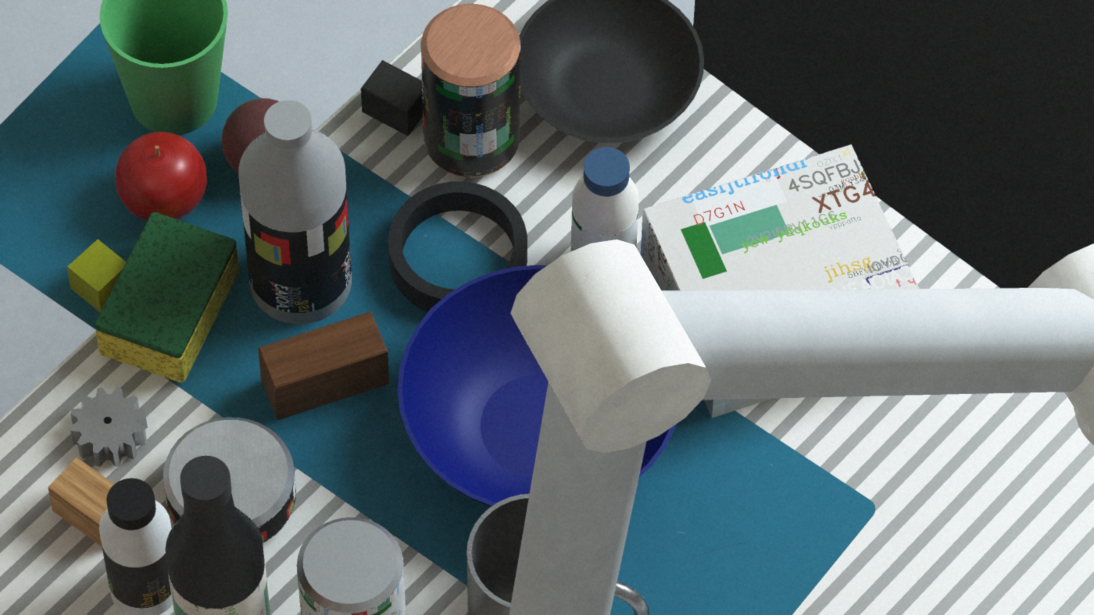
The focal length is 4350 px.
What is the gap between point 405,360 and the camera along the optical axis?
2.836m

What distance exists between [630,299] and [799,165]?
2.970ft

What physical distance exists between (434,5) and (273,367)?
3.592ft

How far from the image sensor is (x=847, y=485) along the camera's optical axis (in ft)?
9.371

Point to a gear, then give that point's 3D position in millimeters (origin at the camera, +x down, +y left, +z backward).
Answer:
(109,427), at (79, 287, -2853)

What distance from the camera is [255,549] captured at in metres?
2.665

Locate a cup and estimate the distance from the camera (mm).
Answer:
(167, 58), 3009 mm

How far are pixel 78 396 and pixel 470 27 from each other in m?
0.357

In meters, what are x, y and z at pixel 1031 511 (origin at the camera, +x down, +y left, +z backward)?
(0.134, -0.317, -2.848)

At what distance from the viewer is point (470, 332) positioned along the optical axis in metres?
2.881

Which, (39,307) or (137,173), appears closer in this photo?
(137,173)

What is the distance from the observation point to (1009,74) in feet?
10.422

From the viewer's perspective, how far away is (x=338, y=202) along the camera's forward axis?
2.814 meters

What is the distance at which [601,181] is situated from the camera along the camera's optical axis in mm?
2826

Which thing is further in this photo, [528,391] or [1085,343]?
[528,391]

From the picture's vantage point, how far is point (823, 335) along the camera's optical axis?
6.790 feet

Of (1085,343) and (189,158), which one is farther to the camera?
(189,158)

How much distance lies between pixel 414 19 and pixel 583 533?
70.46 inches

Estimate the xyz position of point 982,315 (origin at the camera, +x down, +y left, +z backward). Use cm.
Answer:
(0.4, -21.2, -211.9)
